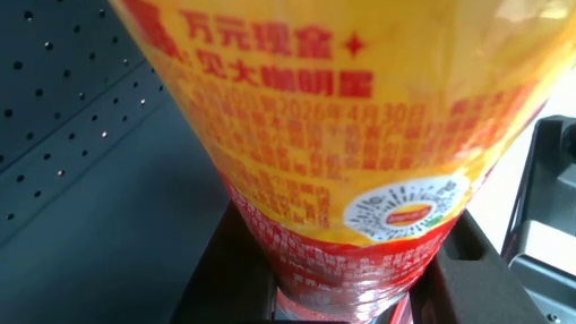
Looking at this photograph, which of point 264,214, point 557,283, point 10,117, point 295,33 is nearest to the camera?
point 295,33

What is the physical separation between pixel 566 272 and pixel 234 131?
0.468 meters

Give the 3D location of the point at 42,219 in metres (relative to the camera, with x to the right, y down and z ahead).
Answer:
(-0.201, 0.047, 0.313)

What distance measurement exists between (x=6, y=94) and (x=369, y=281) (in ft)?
0.951

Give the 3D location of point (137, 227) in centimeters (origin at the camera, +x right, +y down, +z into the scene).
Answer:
(-12.8, 5.6, 32.2)

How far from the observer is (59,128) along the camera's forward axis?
303mm

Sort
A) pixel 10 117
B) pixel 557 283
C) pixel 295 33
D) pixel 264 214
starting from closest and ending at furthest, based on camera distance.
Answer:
pixel 295 33 < pixel 264 214 < pixel 10 117 < pixel 557 283

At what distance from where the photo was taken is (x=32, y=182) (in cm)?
30.1

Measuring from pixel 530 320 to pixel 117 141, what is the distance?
35.7 cm

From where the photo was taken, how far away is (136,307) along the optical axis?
0.290 metres

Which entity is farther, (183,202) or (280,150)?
(183,202)

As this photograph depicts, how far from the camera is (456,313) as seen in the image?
67 millimetres

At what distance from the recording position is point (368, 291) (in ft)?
0.247

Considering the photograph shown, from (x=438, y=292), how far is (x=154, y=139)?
33.9 centimetres

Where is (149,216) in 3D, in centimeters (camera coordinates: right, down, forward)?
(-12.0, 4.8, 32.8)

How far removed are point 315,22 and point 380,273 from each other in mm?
51

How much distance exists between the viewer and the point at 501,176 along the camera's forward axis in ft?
1.618

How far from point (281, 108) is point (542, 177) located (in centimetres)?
52.6

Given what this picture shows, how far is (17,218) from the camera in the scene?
0.300 meters

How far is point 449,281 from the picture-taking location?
7.4 centimetres

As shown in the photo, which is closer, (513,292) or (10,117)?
(513,292)

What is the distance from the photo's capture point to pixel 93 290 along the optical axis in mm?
292

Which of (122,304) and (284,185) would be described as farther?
(122,304)
